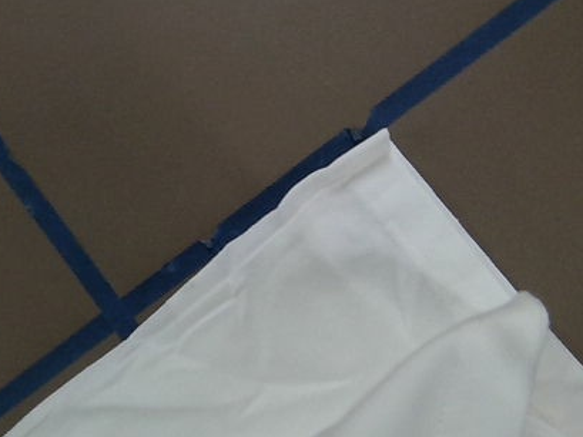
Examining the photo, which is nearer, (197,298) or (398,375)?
(398,375)

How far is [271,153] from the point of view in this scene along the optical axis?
0.900 feet

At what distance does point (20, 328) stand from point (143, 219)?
0.236 ft

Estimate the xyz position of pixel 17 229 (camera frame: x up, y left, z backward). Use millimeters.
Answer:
(-5, 119, -279)

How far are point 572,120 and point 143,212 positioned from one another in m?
0.18

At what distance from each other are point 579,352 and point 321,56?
0.508 feet

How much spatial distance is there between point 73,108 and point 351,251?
0.438 ft

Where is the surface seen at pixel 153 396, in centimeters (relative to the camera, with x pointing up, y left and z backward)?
(-7.4, 5.7, -26.8)

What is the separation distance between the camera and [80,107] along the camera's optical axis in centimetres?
27.9

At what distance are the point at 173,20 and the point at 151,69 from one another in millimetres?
23

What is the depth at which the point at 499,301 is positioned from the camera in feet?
0.87

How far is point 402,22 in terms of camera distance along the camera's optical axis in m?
0.27

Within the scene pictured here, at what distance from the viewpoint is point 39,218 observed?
0.28 metres

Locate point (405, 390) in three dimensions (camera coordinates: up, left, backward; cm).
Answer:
(-5.7, -3.7, -22.2)

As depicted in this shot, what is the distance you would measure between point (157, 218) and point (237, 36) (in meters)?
0.08

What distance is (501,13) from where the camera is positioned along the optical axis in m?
0.27

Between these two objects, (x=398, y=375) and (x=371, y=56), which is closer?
(x=398, y=375)

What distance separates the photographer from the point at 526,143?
0.27 meters

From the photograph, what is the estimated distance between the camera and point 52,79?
280 mm

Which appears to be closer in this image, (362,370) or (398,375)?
(398,375)

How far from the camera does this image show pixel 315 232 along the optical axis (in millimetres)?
267
